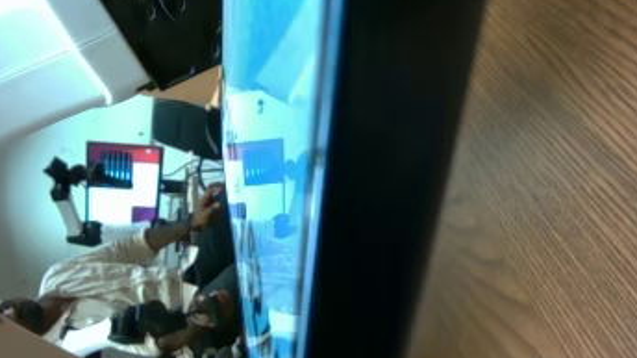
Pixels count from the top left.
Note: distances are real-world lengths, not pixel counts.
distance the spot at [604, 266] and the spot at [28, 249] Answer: 377.3 centimeters
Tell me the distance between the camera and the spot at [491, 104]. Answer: 34.5 centimeters
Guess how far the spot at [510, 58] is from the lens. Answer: 32.9 centimeters
